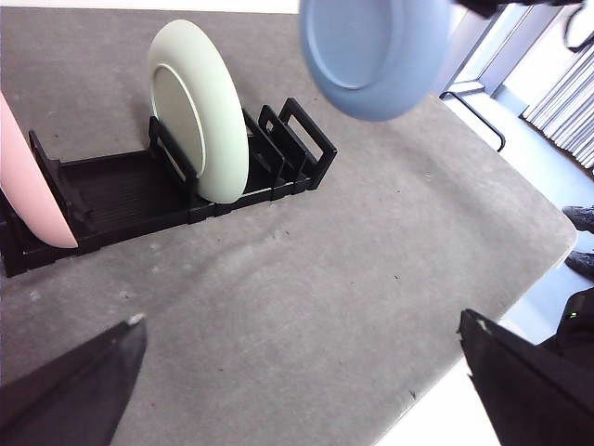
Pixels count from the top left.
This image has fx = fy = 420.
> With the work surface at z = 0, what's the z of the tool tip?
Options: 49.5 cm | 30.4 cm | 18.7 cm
30.4 cm
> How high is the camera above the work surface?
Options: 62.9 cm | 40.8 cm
40.8 cm
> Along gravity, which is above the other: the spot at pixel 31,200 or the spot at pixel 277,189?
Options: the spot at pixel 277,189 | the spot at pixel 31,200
the spot at pixel 31,200
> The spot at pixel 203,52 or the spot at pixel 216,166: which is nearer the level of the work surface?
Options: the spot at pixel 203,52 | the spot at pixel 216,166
the spot at pixel 216,166
